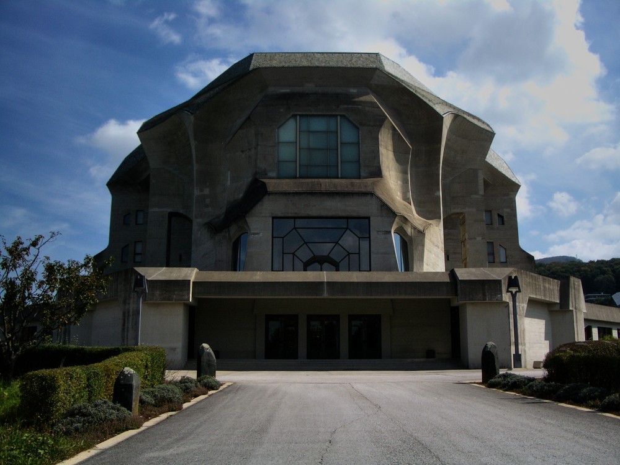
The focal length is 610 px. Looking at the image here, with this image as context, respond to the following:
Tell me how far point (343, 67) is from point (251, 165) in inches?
320

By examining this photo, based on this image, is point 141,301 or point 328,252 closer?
point 141,301

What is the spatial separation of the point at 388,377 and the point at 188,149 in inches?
964

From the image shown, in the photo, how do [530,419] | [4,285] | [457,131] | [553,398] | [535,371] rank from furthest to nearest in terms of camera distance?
[457,131] → [535,371] → [4,285] → [553,398] → [530,419]

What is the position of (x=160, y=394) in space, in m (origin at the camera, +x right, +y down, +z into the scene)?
(-3.31, 3.58, 13.57)

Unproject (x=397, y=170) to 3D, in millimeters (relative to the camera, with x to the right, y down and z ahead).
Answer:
(5425, -3848, 38034)

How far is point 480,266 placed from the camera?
144 feet

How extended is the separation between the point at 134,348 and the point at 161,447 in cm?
820

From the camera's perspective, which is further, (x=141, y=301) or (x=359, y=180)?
(x=359, y=180)

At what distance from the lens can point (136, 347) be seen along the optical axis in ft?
54.5

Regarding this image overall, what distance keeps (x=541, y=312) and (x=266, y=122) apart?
1901cm

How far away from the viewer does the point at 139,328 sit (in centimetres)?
2436

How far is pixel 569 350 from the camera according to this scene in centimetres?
1708

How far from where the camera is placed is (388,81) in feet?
124

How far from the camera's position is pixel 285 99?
37343mm

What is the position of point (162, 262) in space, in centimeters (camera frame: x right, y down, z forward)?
(-1053, 213, 4390)

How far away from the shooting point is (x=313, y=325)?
105 ft

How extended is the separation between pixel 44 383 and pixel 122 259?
40.4 m

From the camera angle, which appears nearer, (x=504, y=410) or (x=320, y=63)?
(x=504, y=410)

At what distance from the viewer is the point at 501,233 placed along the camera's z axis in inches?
1971

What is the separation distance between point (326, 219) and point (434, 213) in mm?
8152

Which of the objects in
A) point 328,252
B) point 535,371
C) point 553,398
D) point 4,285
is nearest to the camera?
point 553,398

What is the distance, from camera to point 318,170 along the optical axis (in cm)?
3659
